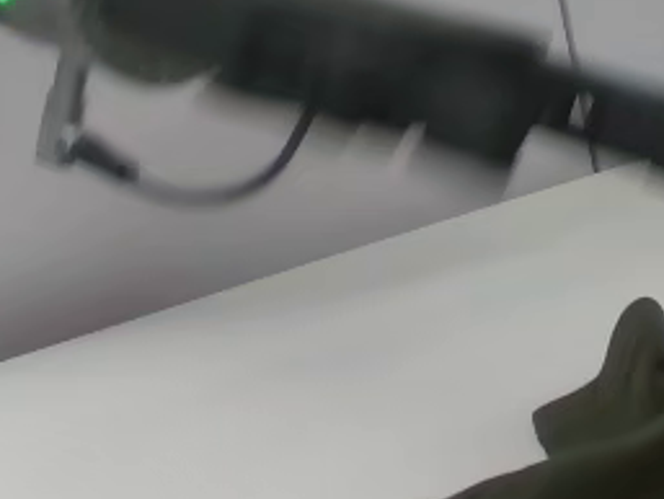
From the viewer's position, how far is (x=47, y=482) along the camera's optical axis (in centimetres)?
65.8

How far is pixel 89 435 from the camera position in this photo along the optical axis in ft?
2.27

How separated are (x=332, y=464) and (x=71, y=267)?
28.7cm

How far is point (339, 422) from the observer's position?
637 millimetres

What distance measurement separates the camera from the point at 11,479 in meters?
0.67

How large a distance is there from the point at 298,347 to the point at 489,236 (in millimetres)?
131

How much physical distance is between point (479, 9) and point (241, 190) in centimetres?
16.1

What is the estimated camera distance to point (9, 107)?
81.6 cm

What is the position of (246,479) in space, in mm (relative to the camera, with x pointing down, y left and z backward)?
(89, 32, -613)

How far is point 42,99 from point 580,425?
1.221 feet

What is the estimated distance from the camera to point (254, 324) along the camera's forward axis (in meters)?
0.77

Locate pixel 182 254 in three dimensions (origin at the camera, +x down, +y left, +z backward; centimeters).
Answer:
(0.3, 8.0, -85.5)

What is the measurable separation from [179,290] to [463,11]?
0.21m

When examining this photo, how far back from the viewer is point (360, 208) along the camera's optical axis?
86.6cm

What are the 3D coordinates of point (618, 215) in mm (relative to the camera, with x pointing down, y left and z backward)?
(-17, -144, -778)

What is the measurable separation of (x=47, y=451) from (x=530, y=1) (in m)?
0.35

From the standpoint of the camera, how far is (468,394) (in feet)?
2.07

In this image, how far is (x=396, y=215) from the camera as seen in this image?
86.9 centimetres
